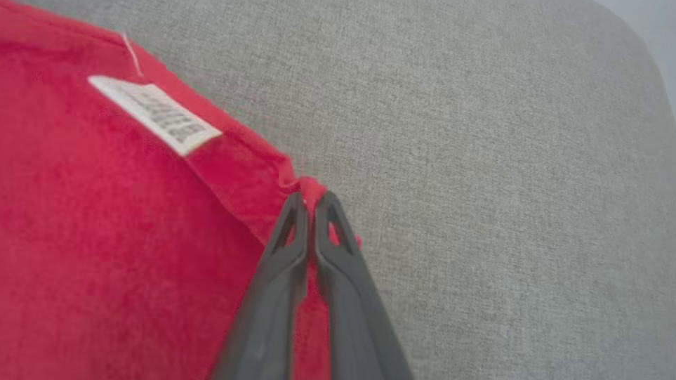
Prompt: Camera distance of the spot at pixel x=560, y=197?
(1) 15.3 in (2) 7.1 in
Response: (2) 7.1 in

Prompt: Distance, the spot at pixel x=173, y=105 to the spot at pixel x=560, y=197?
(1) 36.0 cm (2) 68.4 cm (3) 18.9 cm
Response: (3) 18.9 cm

